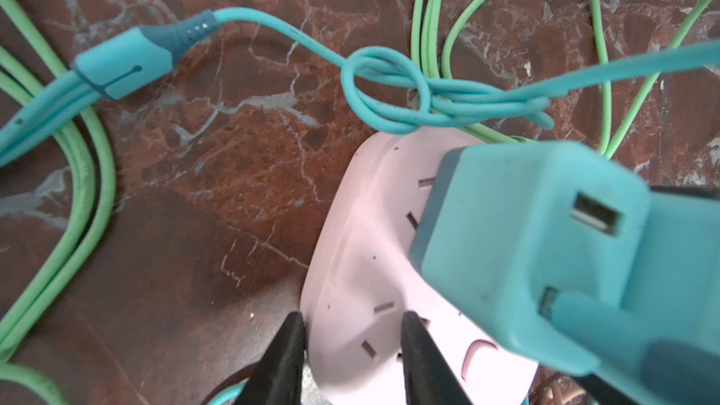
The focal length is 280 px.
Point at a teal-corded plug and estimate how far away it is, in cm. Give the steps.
Location: (533, 220)
Edges: (493, 337), (562, 142)
Span in the image = sqrt((562 - 493)^2 + (337 - 142)^2) = 207 px
Physical span ≈ 3.8 cm
Depth = focal length * physical span / span in the image = 280 * 3.8 / 207 = 5.1 cm
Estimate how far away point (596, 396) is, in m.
0.067
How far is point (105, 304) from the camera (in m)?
0.099
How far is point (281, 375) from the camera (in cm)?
6.8
